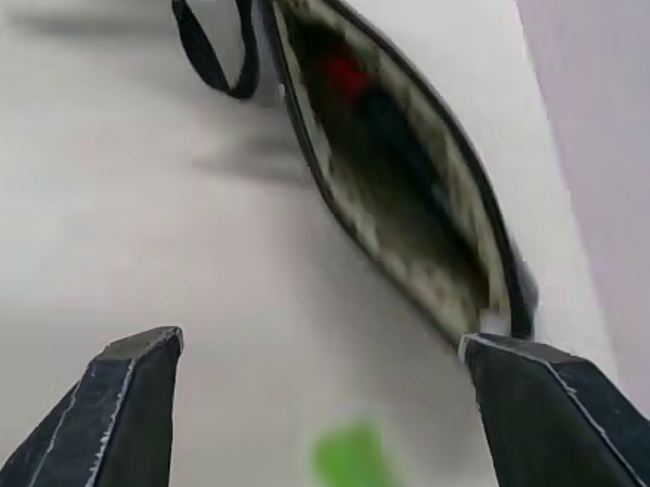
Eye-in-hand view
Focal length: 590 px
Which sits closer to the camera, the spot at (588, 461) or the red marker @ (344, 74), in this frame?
spot at (588, 461)
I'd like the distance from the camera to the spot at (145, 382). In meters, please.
0.074
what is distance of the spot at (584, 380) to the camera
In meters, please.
0.076
